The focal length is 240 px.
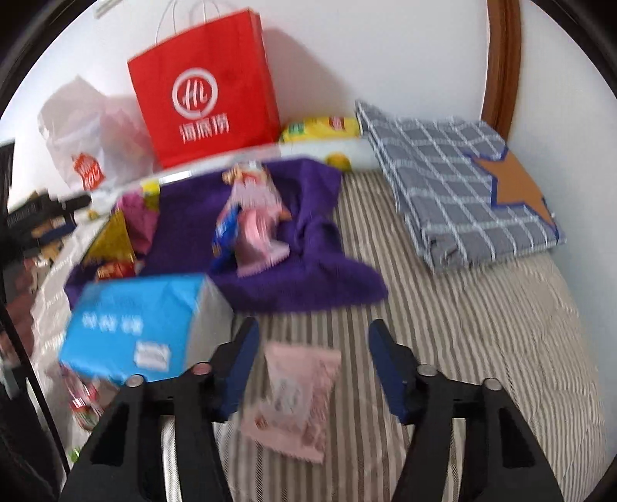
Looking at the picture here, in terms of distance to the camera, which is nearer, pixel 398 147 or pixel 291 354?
pixel 291 354

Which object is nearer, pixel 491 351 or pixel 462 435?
pixel 462 435

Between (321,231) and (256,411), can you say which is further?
(321,231)

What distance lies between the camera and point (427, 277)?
0.198m

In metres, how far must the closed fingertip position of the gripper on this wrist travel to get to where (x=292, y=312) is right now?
0.059

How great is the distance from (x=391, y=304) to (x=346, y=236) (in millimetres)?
89

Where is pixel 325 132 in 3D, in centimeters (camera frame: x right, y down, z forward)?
(2.0, -21.3, 34.9)

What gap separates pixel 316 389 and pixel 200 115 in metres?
0.395

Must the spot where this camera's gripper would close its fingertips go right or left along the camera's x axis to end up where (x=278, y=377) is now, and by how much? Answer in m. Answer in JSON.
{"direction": "left", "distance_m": 0.026}

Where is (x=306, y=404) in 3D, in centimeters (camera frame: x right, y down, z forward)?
(-0.4, 9.4, 13.9)

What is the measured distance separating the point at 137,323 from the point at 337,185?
9.93 inches

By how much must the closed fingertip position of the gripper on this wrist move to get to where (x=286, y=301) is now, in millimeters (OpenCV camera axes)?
(-21, -7, 48)

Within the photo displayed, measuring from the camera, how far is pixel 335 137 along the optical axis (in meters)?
0.345

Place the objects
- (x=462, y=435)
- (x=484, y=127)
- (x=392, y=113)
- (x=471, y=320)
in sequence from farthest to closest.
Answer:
(x=392, y=113) → (x=484, y=127) → (x=471, y=320) → (x=462, y=435)

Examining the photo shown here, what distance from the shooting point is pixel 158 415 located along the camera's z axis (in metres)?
0.058

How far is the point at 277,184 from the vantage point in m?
0.301

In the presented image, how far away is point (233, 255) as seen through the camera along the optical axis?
0.721 feet

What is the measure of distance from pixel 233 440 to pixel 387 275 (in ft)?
0.595

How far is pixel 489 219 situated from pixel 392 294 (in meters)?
0.151

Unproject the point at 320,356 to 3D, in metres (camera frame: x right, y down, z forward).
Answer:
(0.005, 0.068, 0.161)

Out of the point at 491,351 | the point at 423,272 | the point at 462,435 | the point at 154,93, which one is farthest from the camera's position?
the point at 154,93

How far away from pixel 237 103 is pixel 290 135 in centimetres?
10.3

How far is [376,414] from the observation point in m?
0.129

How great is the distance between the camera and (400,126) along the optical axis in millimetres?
314

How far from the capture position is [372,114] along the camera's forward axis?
284 millimetres

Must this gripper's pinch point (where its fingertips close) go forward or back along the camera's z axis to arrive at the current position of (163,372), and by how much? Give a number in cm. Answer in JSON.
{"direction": "back", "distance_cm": 2.8}

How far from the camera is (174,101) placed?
0.267 metres
